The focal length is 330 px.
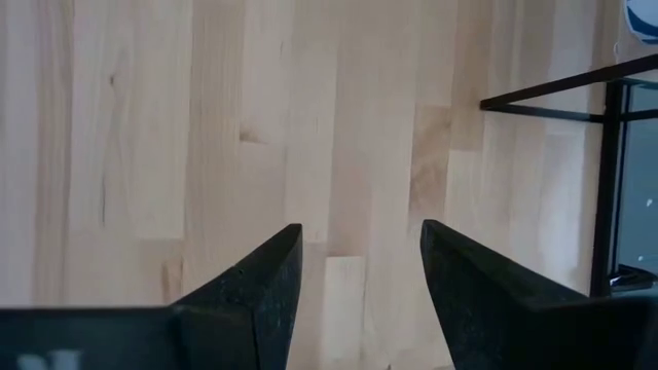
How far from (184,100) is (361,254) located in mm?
235

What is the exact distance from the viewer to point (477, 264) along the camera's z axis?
7.5cm

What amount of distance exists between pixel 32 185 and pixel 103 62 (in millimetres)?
121

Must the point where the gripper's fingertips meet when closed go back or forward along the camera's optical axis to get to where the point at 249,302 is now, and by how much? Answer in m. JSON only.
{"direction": "back", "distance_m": 0.049}

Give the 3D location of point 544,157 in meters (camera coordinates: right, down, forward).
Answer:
(0.278, -0.034, 0.426)

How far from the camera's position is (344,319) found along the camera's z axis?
361 millimetres

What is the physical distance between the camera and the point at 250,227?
1.082ft

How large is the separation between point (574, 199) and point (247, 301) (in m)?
0.514

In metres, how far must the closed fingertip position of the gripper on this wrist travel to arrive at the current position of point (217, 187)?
0.241

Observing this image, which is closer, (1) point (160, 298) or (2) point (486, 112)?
(1) point (160, 298)

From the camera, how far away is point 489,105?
38.7 centimetres

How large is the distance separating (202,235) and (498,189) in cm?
34.4

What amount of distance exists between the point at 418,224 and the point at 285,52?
0.235m

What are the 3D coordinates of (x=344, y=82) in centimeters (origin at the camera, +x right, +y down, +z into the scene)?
(1.8, -10.6, 35.1)

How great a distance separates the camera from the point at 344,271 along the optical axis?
0.359 meters

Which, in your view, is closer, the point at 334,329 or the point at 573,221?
the point at 334,329

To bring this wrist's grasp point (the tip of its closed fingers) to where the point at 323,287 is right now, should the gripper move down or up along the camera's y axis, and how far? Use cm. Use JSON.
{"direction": "down", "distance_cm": 9.1}

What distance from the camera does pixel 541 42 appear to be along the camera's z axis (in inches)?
16.46

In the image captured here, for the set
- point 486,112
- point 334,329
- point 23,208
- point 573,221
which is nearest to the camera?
point 23,208

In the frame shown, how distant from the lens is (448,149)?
0.388m

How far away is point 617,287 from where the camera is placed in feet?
1.447

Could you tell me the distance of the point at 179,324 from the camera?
0.036 m

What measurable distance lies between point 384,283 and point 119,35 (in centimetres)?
35.4

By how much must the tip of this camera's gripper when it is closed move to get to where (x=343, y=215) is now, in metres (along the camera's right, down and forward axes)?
(0.006, 0.015, 0.247)

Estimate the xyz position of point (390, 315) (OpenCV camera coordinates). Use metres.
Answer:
(0.070, 0.148, 0.376)

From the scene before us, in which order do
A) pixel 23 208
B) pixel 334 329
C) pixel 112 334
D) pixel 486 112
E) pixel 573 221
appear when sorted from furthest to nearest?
pixel 573 221
pixel 486 112
pixel 334 329
pixel 23 208
pixel 112 334

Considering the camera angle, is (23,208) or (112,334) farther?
(23,208)
